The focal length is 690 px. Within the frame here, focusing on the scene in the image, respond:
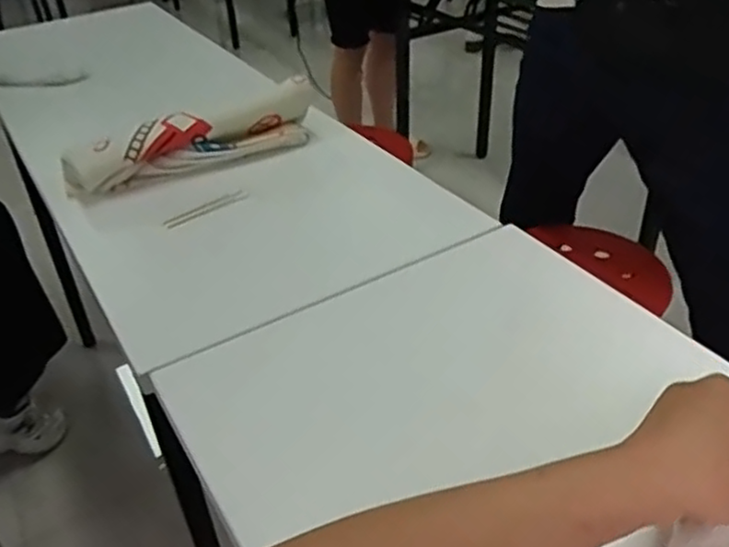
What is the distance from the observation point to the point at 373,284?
67.0cm

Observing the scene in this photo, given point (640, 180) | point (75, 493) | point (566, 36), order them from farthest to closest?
point (75, 493)
point (640, 180)
point (566, 36)

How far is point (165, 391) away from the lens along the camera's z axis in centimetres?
59.6

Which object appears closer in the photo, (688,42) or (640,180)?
(688,42)

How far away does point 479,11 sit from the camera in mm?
2095

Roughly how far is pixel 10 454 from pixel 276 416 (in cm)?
99.3

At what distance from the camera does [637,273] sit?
1228 millimetres

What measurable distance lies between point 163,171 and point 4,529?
3.479 feet

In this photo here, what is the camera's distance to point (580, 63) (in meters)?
1.080

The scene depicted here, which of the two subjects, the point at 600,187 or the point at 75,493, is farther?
the point at 75,493

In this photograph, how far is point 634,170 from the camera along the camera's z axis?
1.205m

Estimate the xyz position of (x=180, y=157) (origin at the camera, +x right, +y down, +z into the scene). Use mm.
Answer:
(-225, -142, 848)

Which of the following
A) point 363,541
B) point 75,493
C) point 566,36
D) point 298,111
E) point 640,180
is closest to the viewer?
point 363,541

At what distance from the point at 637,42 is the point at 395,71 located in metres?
1.153

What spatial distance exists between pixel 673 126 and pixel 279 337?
745 mm

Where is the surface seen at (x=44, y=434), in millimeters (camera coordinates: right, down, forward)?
(-682, 343, 1476)

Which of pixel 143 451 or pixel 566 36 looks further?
pixel 143 451

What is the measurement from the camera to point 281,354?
653 mm

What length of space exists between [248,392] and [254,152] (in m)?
0.358

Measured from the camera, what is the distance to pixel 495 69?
2.233 m

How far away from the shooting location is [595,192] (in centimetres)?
125.6

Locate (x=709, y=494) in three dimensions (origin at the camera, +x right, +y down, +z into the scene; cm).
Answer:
(17.0, 10.9, 34.1)

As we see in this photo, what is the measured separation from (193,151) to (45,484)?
102.6cm
